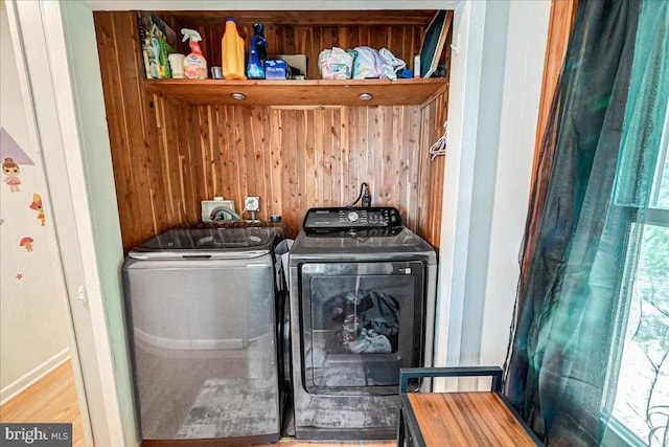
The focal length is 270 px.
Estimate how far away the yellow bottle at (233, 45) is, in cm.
138.7
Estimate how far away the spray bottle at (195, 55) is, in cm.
144.6
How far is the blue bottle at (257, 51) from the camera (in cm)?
143.2
